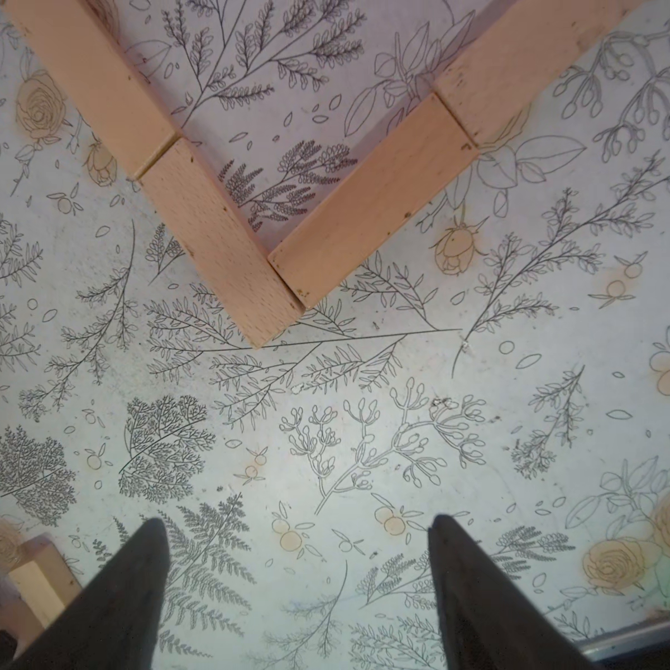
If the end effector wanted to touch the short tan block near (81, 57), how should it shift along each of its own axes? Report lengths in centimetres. 9.6 centimetres to the left, 11.4 centimetres up, 13.3 centimetres forward.
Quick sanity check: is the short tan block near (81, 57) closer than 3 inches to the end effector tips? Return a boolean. False
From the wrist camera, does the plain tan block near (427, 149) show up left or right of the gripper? Right.
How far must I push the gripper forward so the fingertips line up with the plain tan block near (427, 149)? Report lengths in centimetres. About 10.2 centimetres.
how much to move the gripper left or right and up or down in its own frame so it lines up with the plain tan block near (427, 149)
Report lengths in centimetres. 5.1 centimetres to the right, 8.0 centimetres up.
